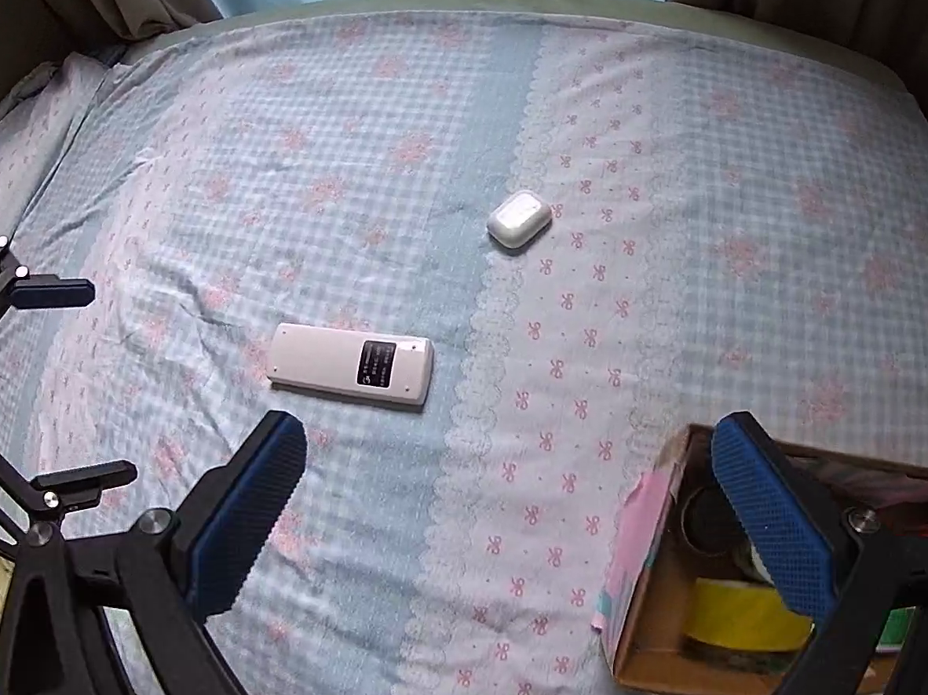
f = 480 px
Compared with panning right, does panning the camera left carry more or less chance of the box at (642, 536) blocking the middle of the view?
Less.
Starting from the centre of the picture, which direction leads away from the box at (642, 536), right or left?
Left.
